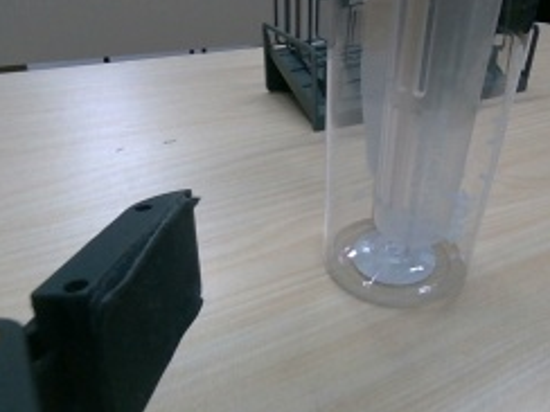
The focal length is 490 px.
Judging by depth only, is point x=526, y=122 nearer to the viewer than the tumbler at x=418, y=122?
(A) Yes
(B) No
(B) No
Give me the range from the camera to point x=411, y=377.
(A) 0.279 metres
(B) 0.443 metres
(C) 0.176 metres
(C) 0.176 metres
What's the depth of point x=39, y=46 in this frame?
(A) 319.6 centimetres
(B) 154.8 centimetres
(B) 154.8 centimetres
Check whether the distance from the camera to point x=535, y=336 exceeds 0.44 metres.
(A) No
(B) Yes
(A) No
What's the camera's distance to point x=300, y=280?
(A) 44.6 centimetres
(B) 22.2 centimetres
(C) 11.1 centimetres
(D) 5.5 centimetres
(B) 22.2 centimetres
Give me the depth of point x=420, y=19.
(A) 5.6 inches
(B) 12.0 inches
(A) 5.6 inches
